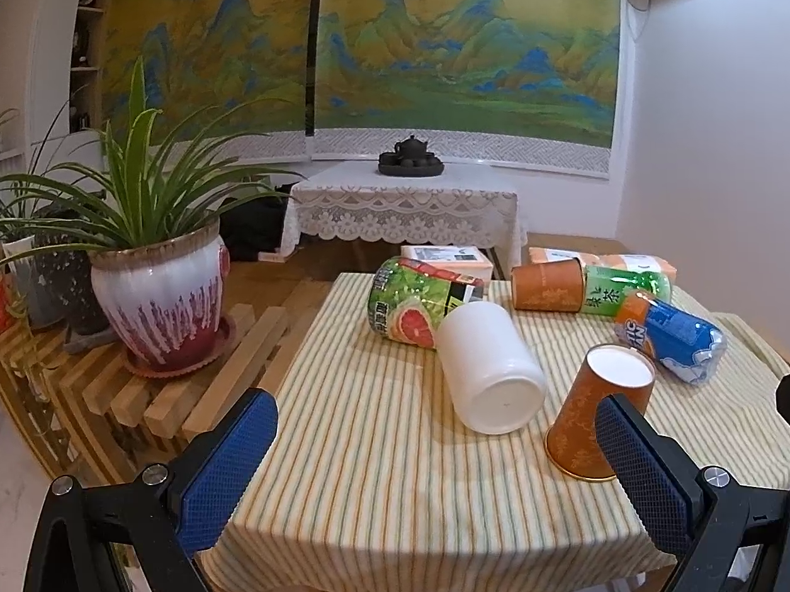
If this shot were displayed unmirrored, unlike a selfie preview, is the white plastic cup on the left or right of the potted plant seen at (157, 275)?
Right
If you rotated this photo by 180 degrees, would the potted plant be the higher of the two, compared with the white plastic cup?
No
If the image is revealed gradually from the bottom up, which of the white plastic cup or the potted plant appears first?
The white plastic cup
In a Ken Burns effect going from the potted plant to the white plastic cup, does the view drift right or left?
Right
